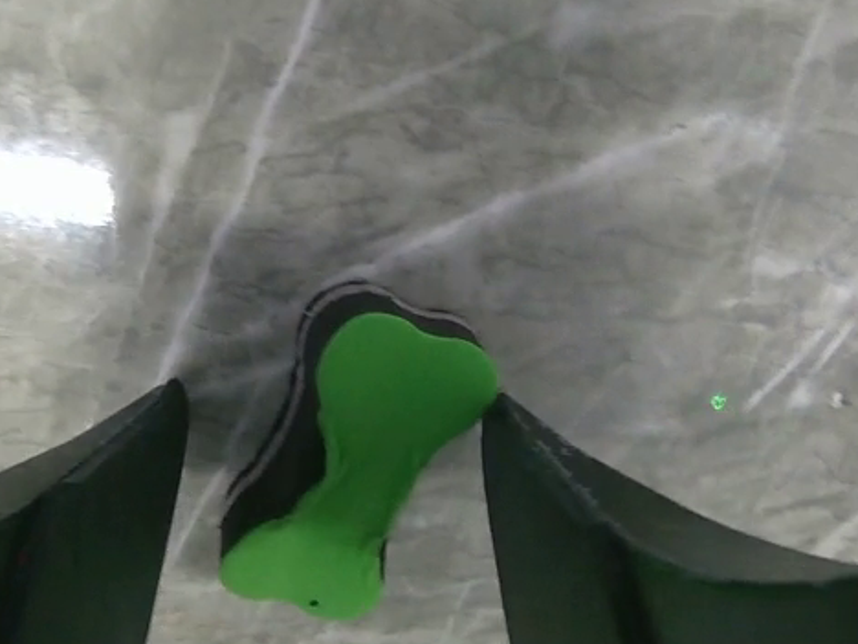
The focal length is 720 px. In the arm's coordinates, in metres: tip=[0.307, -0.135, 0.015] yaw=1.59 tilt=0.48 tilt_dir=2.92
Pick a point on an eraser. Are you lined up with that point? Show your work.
Eraser: at (356, 428)
Spot straight below the gripper: (333, 405)
Offset right in the picture ≈ 0.003 m
Offset up in the picture ≈ 0.003 m
Picture right, in the arm's axes = (cos(yaw), sin(yaw)) = (cos(1.59), sin(1.59)) = (-0.019, 1.000)
Picture up, in the arm's axes = (-sin(yaw), cos(yaw)) = (-1.000, -0.019)
Move = offset right × picture right + offset up × picture up = 0.003 × (-0.019, 1.000) + 0.003 × (-1.000, -0.019) = (-0.003, 0.003) m
Goal = tip + move = (0.307, -0.135) + (-0.003, 0.003) = (0.304, -0.132) m
Distance to move = √((-0.003)² + 0.003²) = 0.004 m
Lined up (within 0.02 m)? 0.004 < 0.02, so yes
